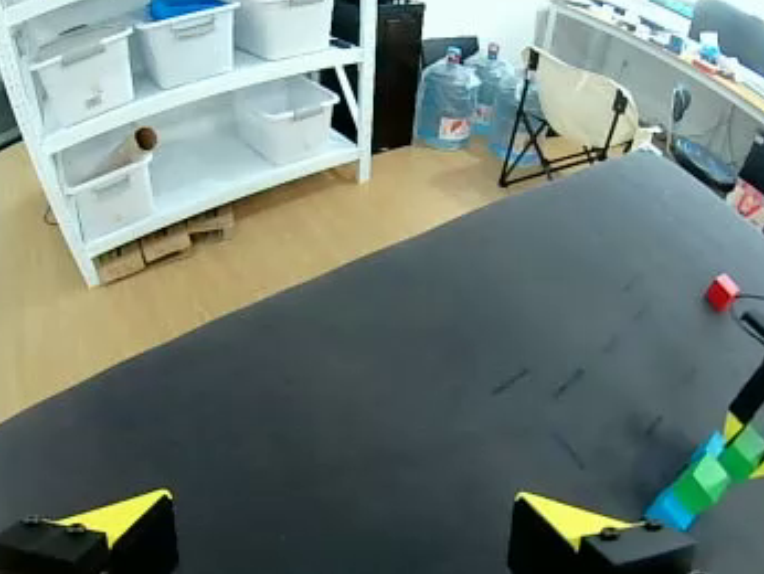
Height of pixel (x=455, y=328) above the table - 0.0 inches
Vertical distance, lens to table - 12.1 inches
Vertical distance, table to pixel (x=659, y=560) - 9.4 inches
